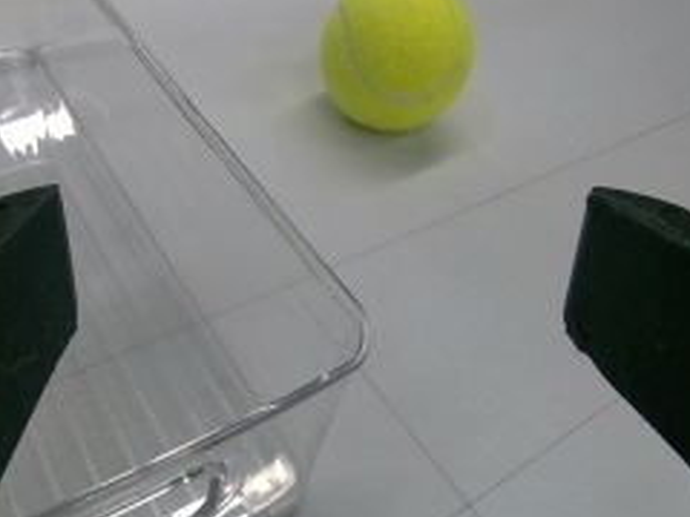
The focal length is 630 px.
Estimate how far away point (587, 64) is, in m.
0.354
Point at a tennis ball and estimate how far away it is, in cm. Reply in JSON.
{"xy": [398, 27], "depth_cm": 24.3}
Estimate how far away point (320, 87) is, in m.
0.308
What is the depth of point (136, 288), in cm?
21.2
